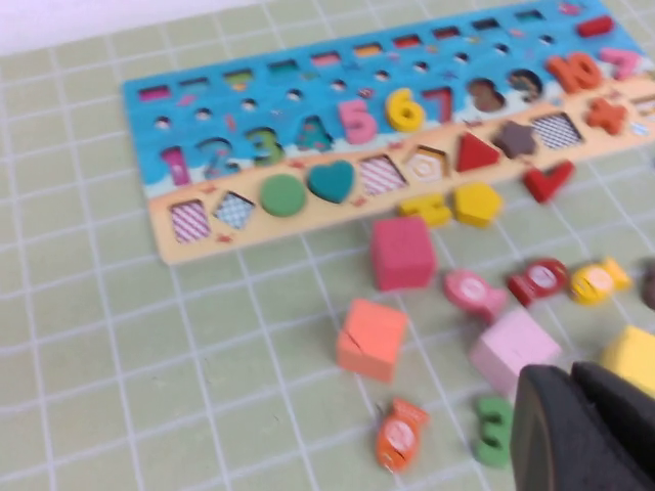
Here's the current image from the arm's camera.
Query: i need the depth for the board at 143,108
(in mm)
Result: 520 millimeters.
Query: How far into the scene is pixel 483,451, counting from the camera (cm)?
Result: 37.9 centimeters.
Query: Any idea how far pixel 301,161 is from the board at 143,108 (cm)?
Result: 14.1 centimeters.
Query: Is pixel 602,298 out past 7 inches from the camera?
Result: Yes.
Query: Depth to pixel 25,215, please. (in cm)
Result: 46.6 centimeters.
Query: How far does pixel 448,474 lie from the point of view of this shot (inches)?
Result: 14.8 inches.
